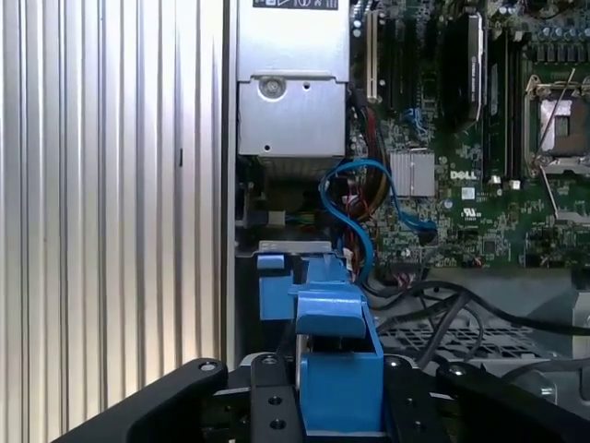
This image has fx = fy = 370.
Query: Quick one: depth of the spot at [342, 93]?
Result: about 21.4 cm
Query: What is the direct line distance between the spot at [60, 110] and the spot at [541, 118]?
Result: about 48.1 cm
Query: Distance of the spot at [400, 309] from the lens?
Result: about 37.1 cm
